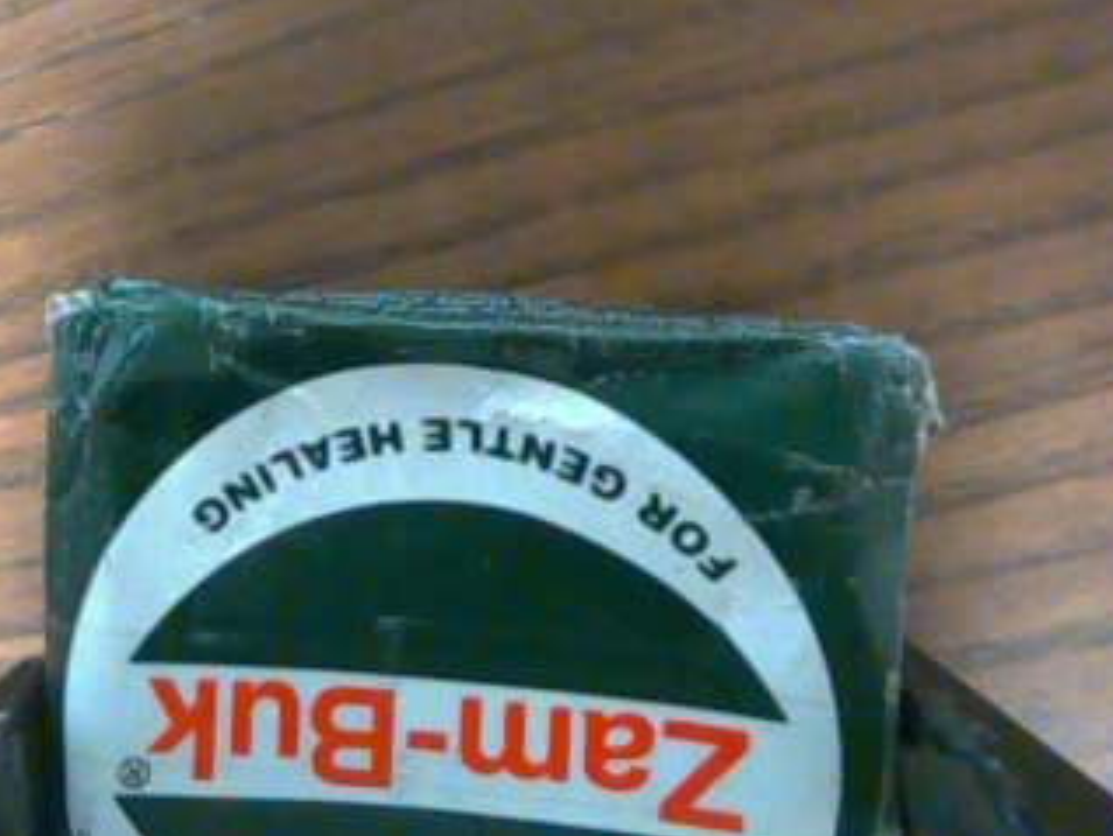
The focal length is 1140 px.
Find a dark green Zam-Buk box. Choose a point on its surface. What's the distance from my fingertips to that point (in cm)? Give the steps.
Where the fingertips would meet: at (421, 751), depth ~ 9.5 cm
Dark green Zam-Buk box: at (477, 536), depth ~ 7.7 cm
Forward = object depth - fingertip depth = 7.7 - 9.5 = -1.8 cm
Right of the fingertips ~ 0.4 cm
Down from the fingertips ~ -2.1 cm
Total distance = sqrt(forward**2 + right**2 + down**2) = sqrt((-1.8)**2 + 0.4**2 + (-2.1)**2) = 2.8 cm
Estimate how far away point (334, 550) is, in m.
0.078
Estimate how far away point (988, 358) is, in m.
0.097
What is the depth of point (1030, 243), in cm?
9.6
